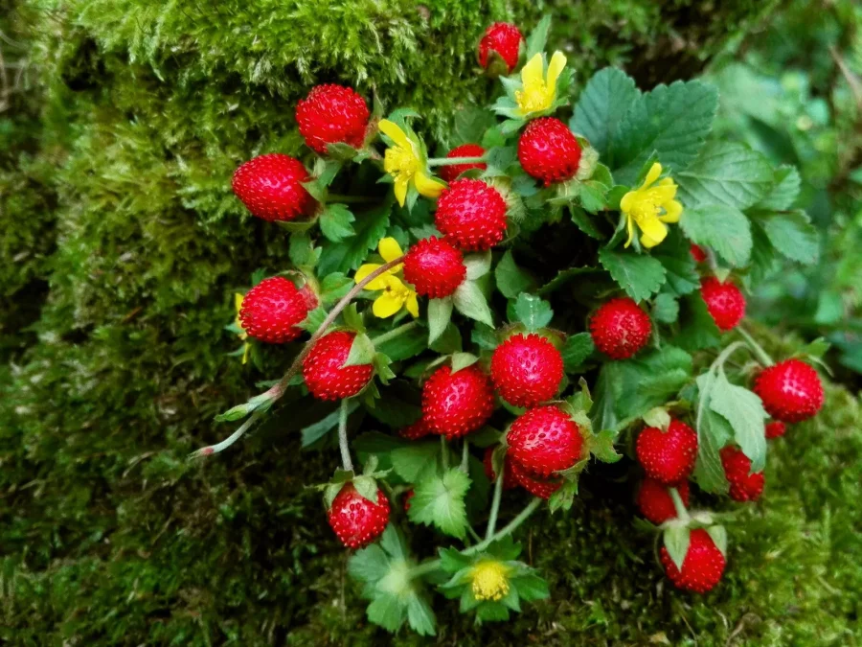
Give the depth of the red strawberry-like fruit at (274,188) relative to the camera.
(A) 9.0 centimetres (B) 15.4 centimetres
B

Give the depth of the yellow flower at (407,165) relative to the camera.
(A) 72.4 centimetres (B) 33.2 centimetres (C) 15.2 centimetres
C

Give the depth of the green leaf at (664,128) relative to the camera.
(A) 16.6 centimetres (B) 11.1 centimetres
A

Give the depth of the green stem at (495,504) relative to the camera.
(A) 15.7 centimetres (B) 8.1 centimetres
A

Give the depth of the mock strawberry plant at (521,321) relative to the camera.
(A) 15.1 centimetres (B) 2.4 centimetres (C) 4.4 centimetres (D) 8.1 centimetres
A

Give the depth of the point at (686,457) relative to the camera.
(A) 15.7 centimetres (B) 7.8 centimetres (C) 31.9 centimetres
A

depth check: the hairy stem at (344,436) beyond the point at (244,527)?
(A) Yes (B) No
B

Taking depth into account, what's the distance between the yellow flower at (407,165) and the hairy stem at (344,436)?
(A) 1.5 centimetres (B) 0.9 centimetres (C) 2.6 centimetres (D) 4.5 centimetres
D

